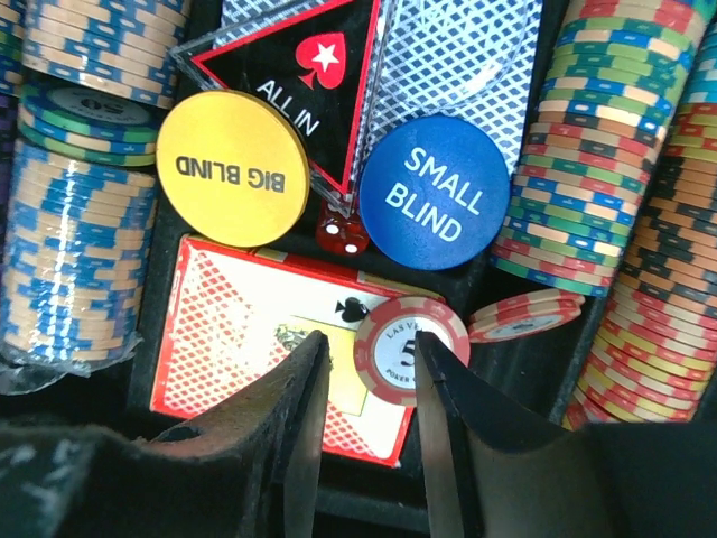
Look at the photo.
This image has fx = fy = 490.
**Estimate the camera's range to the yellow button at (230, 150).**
I'd estimate 0.142 meters.

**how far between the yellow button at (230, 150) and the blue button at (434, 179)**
The distance is about 0.062 meters.

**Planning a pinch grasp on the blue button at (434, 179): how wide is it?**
0.048 meters, roughly.

